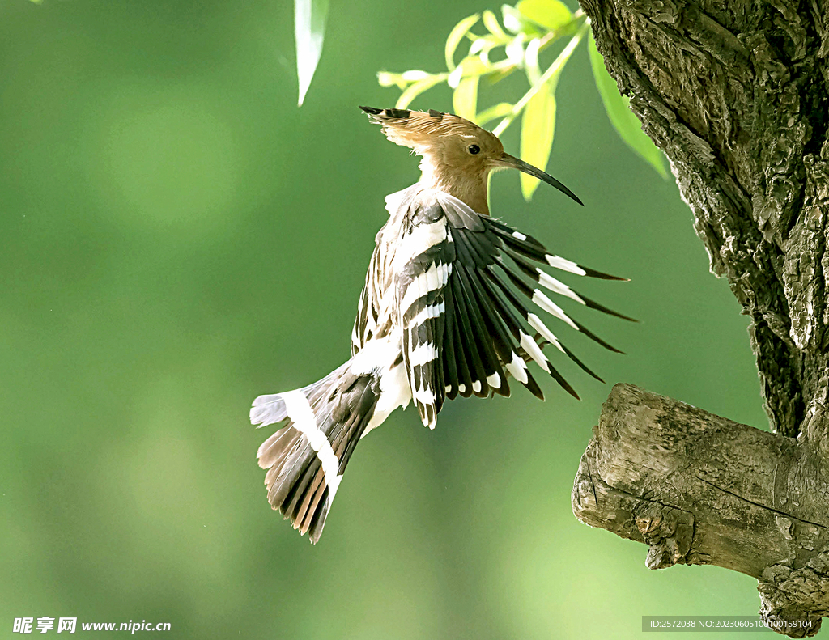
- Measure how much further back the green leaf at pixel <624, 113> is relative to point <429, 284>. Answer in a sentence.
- The extra depth of the green leaf at pixel <624, 113> over point <429, 284> is 18.2 centimetres.
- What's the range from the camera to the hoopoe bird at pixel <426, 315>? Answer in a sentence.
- The estimated depth of the hoopoe bird at pixel <426, 315> from the camera is 56.1 centimetres.
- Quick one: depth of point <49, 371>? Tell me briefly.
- The picture puts point <49, 371> at a depth of 100.6 centimetres.
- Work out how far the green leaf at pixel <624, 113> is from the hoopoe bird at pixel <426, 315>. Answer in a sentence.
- distance from the green leaf at pixel <624, 113> to the hoopoe bird at pixel <426, 315> is roughly 26.5 centimetres
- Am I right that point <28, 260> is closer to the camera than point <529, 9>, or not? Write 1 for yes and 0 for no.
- 0
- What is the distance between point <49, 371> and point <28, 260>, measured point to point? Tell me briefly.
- The 3D distance between point <49, 371> and point <28, 260> comes to 10.1 centimetres.
